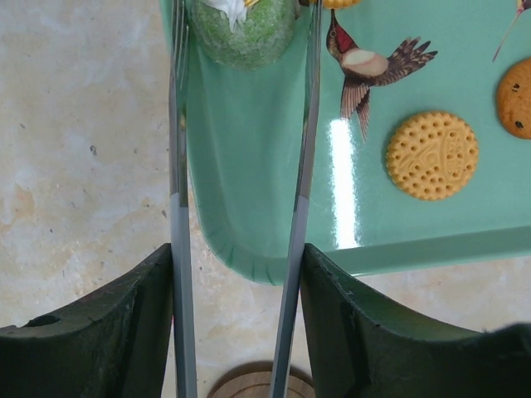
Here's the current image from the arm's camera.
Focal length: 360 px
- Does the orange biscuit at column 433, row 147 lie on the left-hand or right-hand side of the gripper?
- The orange biscuit at column 433, row 147 lies to the gripper's right.
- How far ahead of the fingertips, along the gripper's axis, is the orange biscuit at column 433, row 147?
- The axial distance from the jaws to the orange biscuit at column 433, row 147 is 6.6 centimetres.
